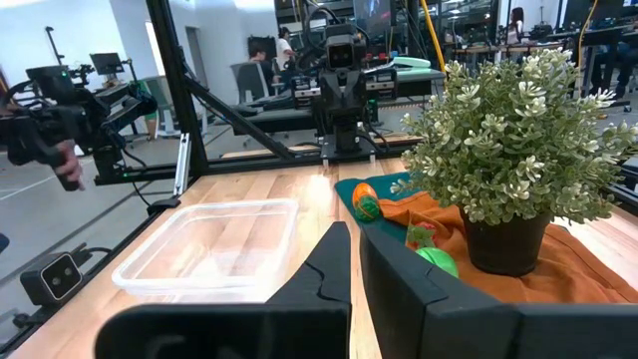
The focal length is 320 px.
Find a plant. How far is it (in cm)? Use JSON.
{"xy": [514, 158], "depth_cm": 26.0}
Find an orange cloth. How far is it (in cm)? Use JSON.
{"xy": [570, 278], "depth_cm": 31.2}
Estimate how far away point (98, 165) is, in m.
0.787
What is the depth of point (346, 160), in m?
0.744
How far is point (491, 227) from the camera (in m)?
0.310
